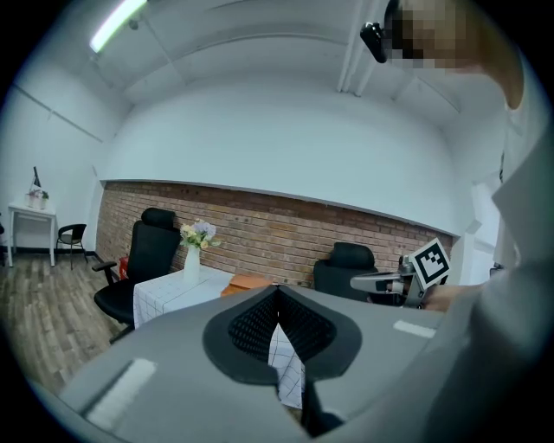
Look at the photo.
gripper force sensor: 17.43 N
Could you work out the distance between point (200, 287) and the point at (252, 283), in centimeters? Answer: 30.2
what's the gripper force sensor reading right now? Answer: the gripper force sensor reads 17.43 N.
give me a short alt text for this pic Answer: a fisheye gripper-camera view of a room with a brick wall, black chairs and a vase of flowers on a table.
Guess how far point (247, 130) is from the lens. I need it in centimeters. Answer: 98.0
how far away is point (368, 134) from the camera in this shot
I need it in centimeters. Answer: 93.3
Of the point at (252, 283) and point (342, 267), which one is farther from the camera? Answer: point (342, 267)
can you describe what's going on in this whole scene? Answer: it's a wide fisheye view of a room with white walls, a strip of brick along the back and a wood-look floor. there's a table with a patterned white cloth and a vase of flowers, with black office chairs around it. a gripper is in the foreground, and a person and another device with a square black-and-white marker are on the right.
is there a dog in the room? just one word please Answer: no
